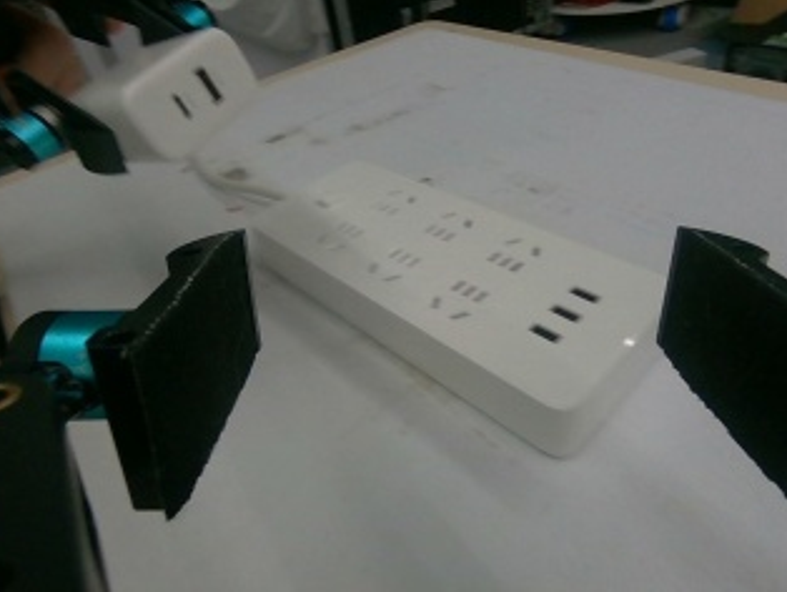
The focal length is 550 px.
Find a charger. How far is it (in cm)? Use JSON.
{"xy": [171, 96], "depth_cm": 17.5}
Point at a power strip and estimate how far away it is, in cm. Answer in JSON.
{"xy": [517, 312], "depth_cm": 22.4}
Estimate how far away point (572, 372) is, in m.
0.197
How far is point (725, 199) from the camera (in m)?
0.316
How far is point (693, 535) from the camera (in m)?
0.177
